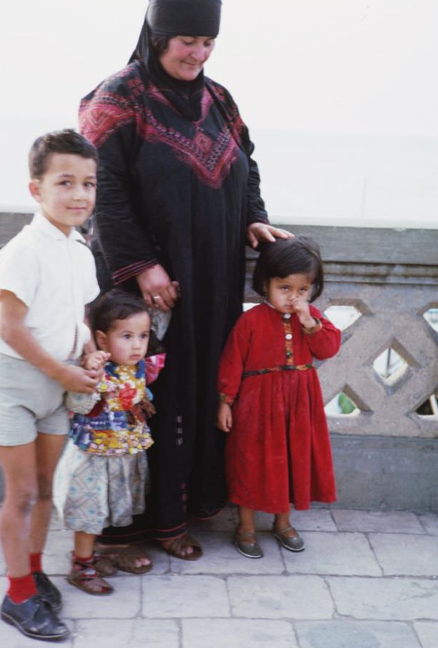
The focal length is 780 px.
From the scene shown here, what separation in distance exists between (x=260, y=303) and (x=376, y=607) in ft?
4.26

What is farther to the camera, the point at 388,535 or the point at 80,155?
the point at 388,535

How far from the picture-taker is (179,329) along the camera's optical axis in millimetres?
3052

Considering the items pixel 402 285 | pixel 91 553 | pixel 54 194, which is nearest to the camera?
pixel 54 194

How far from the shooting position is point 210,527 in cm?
350

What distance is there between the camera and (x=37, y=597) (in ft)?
8.91

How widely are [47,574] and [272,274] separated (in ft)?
4.84

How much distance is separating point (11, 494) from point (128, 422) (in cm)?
52

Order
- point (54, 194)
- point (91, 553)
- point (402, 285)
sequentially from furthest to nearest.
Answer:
1. point (402, 285)
2. point (91, 553)
3. point (54, 194)

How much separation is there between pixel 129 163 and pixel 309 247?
78 centimetres

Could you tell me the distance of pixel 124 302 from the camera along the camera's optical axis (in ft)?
9.31

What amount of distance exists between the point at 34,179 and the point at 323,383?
1718mm

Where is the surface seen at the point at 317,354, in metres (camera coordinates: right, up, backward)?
(0.41, -0.13, -3.21)

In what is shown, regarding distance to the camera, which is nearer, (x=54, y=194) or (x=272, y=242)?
(x=54, y=194)

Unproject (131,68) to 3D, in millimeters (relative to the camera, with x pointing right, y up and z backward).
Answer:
(-331, 965, -2944)

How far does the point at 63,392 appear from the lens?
8.73ft

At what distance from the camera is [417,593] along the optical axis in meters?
3.07

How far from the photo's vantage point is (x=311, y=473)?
3.30m

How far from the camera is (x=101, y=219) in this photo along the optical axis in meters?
2.88

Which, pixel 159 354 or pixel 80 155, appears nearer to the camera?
pixel 80 155

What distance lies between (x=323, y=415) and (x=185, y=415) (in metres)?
0.60

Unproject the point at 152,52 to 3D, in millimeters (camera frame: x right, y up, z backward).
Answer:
(-250, 1016, -2919)

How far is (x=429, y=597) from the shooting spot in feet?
9.98
